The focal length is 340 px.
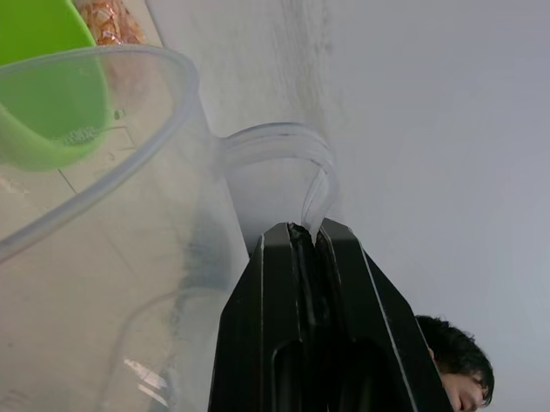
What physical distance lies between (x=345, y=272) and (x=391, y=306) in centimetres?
1.0

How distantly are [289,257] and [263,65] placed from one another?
1.763ft

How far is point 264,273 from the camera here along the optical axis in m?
0.066

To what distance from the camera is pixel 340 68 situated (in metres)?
0.548

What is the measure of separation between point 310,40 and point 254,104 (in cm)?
13.7

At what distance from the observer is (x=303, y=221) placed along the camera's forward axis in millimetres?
94

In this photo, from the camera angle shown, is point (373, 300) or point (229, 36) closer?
point (373, 300)

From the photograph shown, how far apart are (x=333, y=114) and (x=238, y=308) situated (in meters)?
0.573

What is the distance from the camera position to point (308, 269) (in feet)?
0.234

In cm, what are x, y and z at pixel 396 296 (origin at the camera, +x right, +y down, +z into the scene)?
(2.2, 1.7, 6.3)

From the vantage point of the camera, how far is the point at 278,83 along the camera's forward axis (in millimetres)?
568

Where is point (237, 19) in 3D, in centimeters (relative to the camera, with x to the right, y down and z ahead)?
(-5.7, -28.3, 51.0)

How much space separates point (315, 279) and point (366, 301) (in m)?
0.012

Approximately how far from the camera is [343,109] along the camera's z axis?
59.1 cm

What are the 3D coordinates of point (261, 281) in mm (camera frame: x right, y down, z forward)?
(-3, 14, 65)

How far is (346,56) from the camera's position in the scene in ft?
1.761

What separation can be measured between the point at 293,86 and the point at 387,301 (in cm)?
55.6

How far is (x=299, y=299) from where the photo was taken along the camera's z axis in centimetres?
6.2

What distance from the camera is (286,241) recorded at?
2.97 inches
